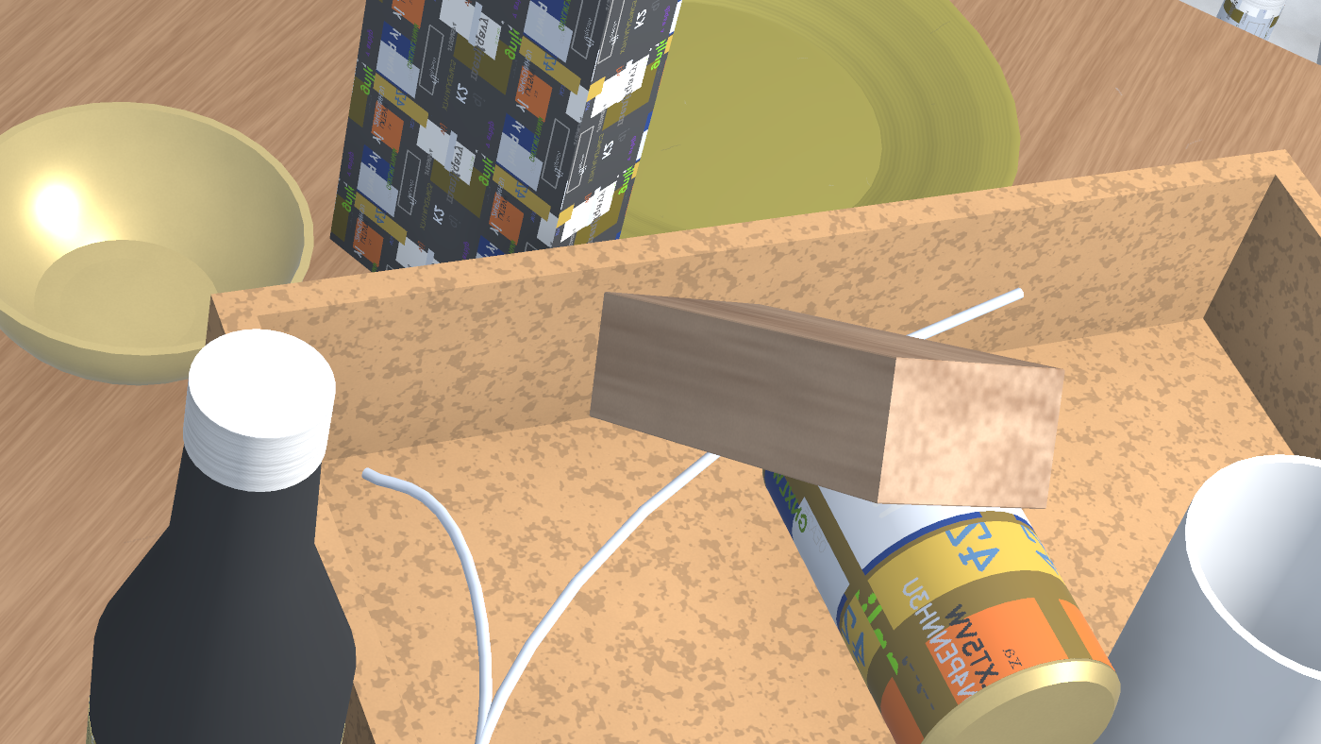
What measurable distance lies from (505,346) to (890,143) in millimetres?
225

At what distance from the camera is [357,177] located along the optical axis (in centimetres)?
87.5

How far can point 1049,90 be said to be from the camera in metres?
1.037

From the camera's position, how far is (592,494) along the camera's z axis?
0.846 meters

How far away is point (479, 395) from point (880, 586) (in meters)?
0.147

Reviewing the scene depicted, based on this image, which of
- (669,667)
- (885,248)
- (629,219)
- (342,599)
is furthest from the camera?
(629,219)

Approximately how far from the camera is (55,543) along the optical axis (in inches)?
31.30

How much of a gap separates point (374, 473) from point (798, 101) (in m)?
0.280

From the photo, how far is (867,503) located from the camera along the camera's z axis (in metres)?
0.787

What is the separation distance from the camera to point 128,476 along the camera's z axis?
0.818 metres

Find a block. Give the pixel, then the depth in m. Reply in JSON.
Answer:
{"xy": [830, 401], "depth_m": 0.688}

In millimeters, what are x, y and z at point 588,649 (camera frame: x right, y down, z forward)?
(-22, 84, 804)

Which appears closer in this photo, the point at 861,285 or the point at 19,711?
the point at 19,711

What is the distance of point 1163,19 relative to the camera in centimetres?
108.3

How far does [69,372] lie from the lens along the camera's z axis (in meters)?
0.816

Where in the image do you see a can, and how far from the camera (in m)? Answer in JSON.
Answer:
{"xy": [952, 618], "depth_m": 0.759}

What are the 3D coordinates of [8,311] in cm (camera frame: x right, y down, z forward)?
(-19.6, -1.8, 79.7)

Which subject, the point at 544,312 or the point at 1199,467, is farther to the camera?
the point at 1199,467

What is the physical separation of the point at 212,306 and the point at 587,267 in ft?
0.378
